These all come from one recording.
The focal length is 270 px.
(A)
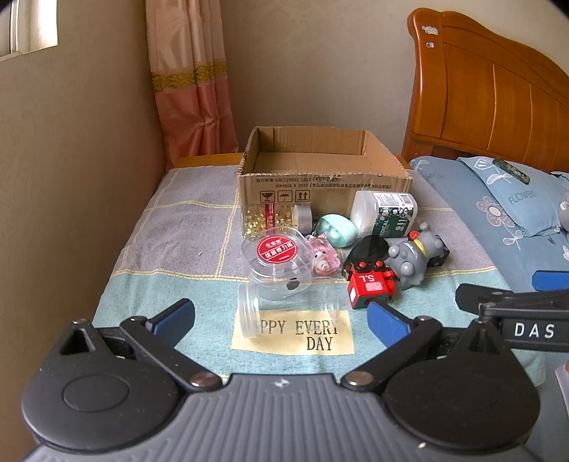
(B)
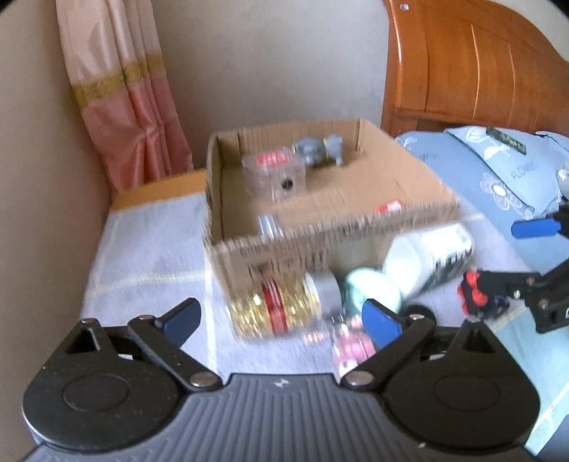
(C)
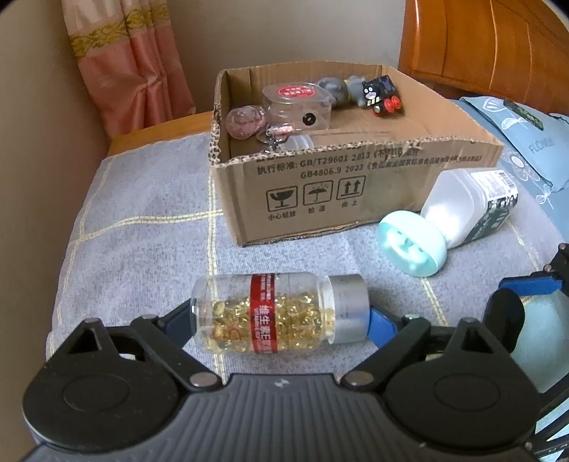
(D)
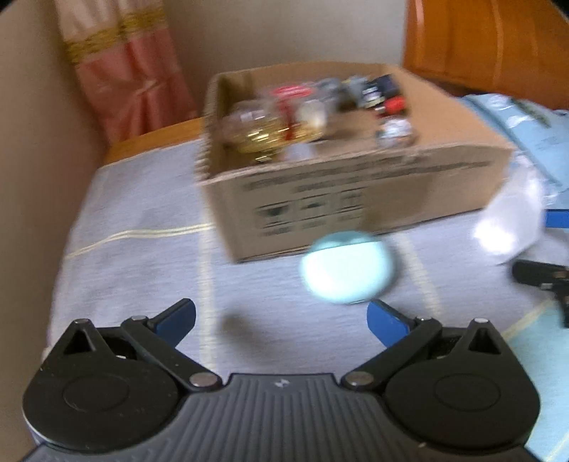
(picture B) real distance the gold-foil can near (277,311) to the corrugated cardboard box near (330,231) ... 2.9 inches.
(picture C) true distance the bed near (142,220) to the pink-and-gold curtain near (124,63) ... 17.4 inches.
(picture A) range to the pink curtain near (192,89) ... 25.1 inches.
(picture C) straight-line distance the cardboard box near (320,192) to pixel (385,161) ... 1.9 inches.
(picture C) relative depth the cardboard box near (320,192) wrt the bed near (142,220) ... -1.7 inches.
